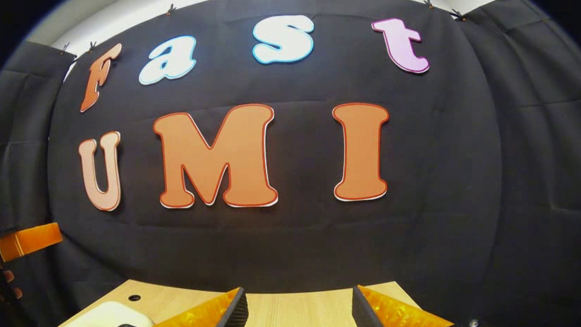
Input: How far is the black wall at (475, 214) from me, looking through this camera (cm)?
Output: ~51.4 centimeters
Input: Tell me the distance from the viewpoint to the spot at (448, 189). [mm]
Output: ~560 millimeters
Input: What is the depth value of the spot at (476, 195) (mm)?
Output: ~519 millimeters
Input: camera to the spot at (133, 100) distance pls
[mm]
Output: ~560 millimeters
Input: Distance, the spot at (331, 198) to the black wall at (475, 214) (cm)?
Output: ~48.9 centimeters
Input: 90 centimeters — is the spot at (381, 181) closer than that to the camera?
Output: Yes
